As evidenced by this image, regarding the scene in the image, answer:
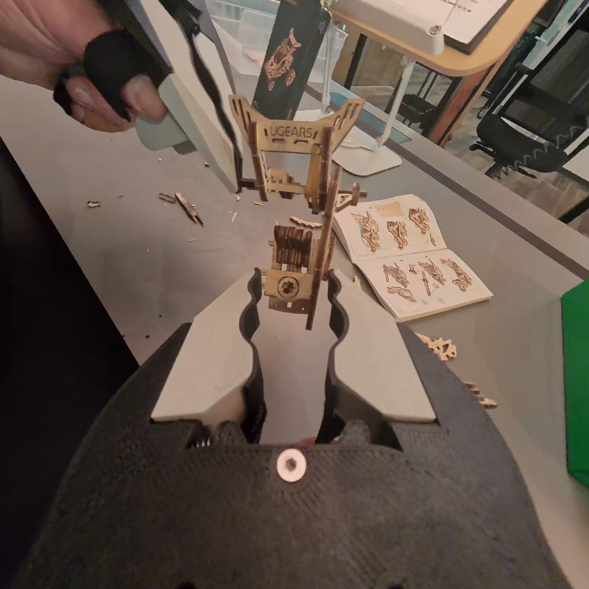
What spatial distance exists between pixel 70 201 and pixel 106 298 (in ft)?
0.421

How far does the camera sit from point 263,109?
16.76 inches

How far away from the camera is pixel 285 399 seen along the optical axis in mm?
187

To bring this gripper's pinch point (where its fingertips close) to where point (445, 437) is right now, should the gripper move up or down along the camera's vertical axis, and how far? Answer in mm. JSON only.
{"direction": "down", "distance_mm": 48}

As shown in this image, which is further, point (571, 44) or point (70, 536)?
point (571, 44)

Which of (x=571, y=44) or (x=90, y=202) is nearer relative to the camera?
(x=90, y=202)

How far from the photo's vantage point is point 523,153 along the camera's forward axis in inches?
54.84

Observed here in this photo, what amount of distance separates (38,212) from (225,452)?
12.13 inches

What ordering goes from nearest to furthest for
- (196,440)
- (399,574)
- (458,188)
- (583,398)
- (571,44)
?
(399,574) → (196,440) → (583,398) → (458,188) → (571,44)

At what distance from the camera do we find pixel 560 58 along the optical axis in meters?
1.428

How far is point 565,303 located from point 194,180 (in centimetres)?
51.7

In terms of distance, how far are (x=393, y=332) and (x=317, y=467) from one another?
54mm

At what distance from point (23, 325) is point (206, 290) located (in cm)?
12.4

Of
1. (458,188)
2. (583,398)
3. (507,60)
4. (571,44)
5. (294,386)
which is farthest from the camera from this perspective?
(507,60)

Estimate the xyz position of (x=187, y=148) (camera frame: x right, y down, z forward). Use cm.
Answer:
(-8.2, -11.3, 19.0)

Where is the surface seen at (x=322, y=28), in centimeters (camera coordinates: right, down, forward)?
(3.8, -36.0, 33.4)

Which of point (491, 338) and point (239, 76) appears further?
point (239, 76)

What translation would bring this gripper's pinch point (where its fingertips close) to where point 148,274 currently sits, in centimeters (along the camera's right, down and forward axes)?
(-13.0, -0.3, 6.7)

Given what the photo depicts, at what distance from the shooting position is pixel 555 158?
136.7 centimetres

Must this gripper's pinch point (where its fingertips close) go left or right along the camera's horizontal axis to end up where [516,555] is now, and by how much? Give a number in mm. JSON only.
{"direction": "right", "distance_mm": 36}

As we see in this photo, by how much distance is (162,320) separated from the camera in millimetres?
199

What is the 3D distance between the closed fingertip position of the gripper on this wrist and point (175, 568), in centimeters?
12.9

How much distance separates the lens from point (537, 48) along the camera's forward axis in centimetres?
299.6

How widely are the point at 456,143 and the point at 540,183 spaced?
40.86 inches

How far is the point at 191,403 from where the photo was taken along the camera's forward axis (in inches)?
2.55

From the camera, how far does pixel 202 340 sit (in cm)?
8.4

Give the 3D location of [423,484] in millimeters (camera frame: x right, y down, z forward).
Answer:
(24, 36, 47)
